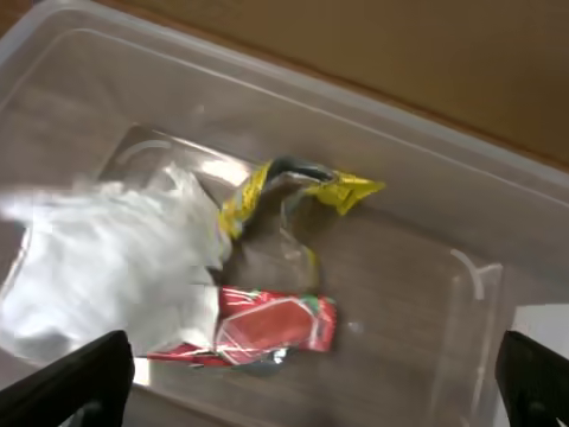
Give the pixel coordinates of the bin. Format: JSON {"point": [555, 239]}
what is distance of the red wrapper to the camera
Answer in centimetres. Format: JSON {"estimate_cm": 22.9}
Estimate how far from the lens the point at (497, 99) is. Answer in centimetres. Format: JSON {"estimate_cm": 27.6}
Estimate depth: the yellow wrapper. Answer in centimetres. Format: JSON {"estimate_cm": 24.0}
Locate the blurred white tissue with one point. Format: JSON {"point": [106, 279]}
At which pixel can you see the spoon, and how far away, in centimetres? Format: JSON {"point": null, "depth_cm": null}
